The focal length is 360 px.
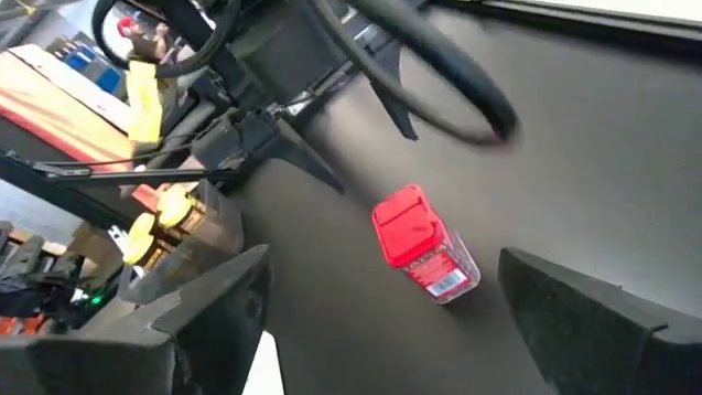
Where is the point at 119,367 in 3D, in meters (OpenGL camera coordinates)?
(-0.030, -0.022, -0.047)

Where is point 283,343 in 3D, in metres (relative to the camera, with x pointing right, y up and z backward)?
(-0.075, -0.163, -0.399)

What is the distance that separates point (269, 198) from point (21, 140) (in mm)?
2912

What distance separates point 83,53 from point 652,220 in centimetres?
526.9

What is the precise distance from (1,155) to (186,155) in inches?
16.62

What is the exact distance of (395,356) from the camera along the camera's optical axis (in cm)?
31.1

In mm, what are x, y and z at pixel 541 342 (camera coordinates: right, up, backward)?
(47, -36, -87)

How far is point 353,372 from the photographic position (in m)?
0.33

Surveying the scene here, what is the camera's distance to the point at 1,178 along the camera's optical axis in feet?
1.85

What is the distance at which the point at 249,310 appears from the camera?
0.286ft

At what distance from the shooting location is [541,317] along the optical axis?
0.09m

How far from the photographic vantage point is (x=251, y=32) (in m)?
0.20

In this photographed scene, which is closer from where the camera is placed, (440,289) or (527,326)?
(527,326)

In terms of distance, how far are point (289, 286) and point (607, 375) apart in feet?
1.35

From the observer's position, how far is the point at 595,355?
0.230 feet

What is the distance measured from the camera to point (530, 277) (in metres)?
0.09

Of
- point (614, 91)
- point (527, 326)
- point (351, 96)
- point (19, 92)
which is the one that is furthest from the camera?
point (19, 92)

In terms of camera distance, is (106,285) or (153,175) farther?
(106,285)

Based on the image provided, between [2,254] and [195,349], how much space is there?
13.317 feet

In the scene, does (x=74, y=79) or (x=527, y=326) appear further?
(x=74, y=79)

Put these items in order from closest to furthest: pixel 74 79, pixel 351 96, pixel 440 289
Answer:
pixel 440 289 → pixel 351 96 → pixel 74 79

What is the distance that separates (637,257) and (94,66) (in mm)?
5118

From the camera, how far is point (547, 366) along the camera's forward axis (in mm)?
85
